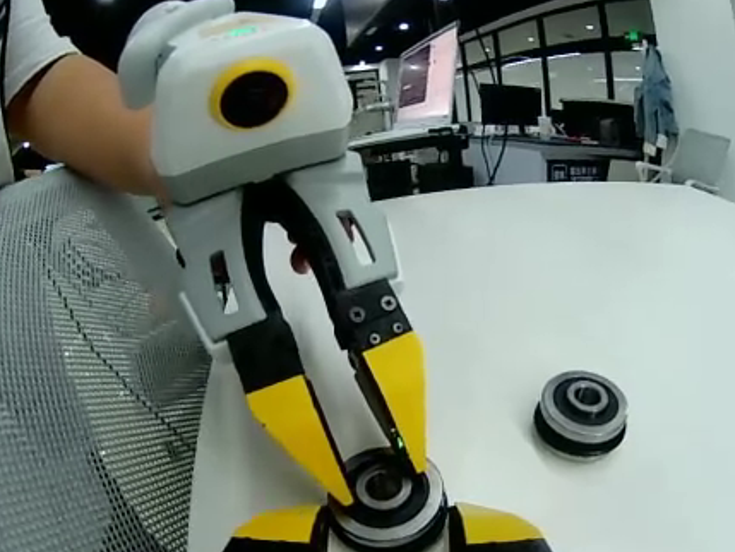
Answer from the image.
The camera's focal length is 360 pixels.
The depth of the point at x=213, y=444 is one hundred sixty-one millimetres.
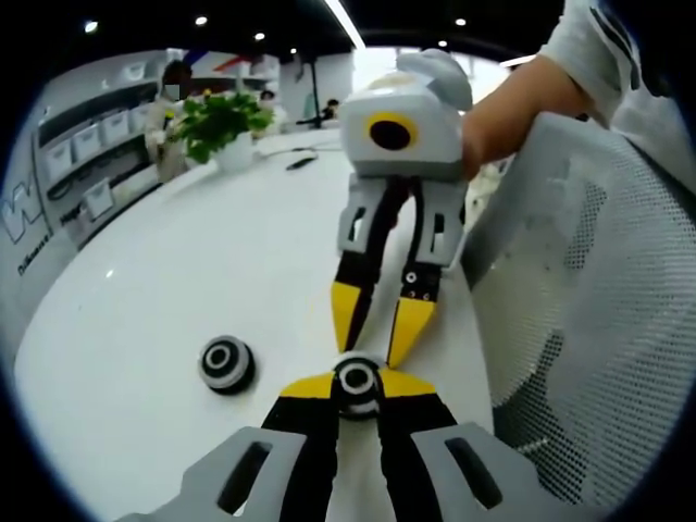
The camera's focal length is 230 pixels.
The depth of the point at x=361, y=405 is one hundred eleven millimetres.
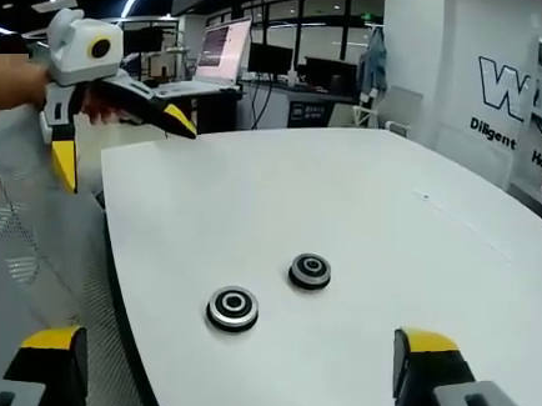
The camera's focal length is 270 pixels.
The depth of the point at x=301, y=210 is three hundred ninety-four millimetres.
